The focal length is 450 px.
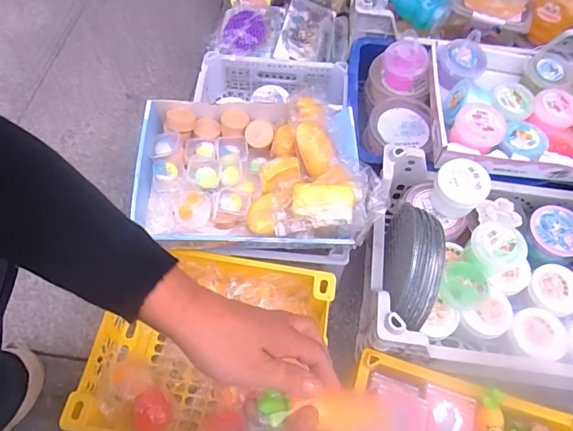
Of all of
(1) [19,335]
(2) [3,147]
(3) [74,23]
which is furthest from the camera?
(3) [74,23]

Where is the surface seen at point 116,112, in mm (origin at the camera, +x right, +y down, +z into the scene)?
(-325, -196, 857)

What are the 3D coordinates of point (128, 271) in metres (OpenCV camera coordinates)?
(-0.114, 0.041, 0.324)

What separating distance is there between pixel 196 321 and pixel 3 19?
101.5 centimetres

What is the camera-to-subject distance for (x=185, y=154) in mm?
663

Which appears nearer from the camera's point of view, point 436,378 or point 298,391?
point 298,391

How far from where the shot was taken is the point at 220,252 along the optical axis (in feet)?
2.013

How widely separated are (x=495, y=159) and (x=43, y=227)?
56.7cm

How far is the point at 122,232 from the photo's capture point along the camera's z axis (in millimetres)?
324

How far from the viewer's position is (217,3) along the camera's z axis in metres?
1.003

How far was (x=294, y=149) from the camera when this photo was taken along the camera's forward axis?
0.665 metres

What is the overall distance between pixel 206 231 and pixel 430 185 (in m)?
0.339

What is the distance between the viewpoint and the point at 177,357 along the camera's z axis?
0.619 m

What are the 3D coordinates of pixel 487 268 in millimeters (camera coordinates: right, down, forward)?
(266, 70, 591)

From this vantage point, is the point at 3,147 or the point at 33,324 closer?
the point at 3,147

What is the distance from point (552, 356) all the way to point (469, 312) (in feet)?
0.370

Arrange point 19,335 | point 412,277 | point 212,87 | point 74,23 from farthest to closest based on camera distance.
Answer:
point 74,23 → point 212,87 → point 19,335 → point 412,277

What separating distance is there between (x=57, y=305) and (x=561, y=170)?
0.758 meters

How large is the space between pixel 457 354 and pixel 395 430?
0.407ft

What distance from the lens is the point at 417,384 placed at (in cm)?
57.3

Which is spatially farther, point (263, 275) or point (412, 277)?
point (263, 275)

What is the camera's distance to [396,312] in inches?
20.71

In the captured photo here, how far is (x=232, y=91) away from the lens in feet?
2.839
